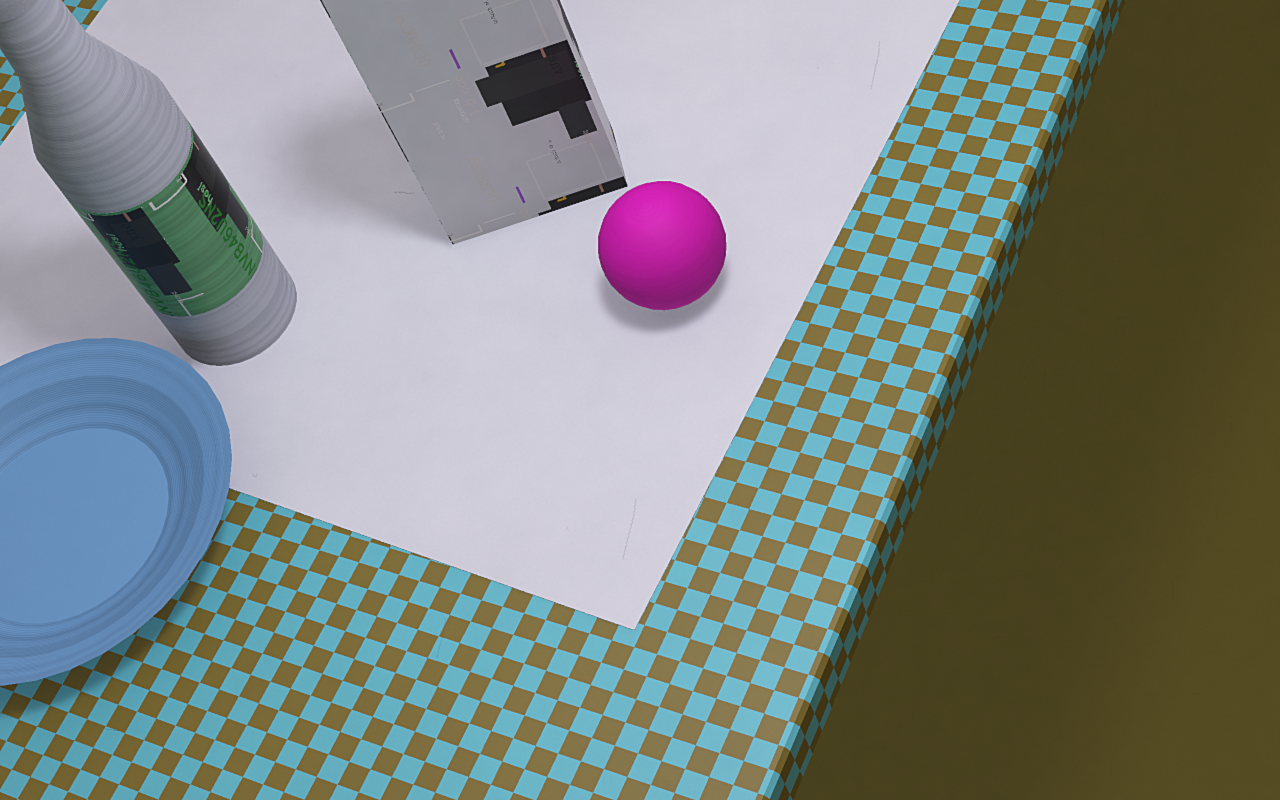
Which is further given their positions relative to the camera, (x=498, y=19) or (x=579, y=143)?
(x=579, y=143)

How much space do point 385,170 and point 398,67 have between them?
5.36 inches

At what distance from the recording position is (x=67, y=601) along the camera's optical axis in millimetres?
903

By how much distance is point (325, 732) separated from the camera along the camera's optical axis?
841 mm

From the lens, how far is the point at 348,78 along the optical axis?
1039mm

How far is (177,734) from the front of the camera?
2.815ft

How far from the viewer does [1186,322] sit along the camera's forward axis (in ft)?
5.850

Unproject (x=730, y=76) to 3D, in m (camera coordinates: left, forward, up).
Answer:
(-0.042, 0.975, 0.150)

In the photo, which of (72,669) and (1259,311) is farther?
(1259,311)

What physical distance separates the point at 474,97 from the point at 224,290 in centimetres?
14.1

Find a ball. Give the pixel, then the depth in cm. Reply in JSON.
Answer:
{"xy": [662, 245], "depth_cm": 86.8}

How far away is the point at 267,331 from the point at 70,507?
0.117 m

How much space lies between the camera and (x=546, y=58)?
88.0 cm

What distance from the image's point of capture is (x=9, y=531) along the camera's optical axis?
0.932 metres

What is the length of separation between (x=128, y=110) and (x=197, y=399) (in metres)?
0.144

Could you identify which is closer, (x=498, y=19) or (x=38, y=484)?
(x=498, y=19)

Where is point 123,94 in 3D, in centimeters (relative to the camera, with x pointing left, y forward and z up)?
(20.6, 83.8, 12.2)

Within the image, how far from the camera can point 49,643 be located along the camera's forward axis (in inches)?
34.84
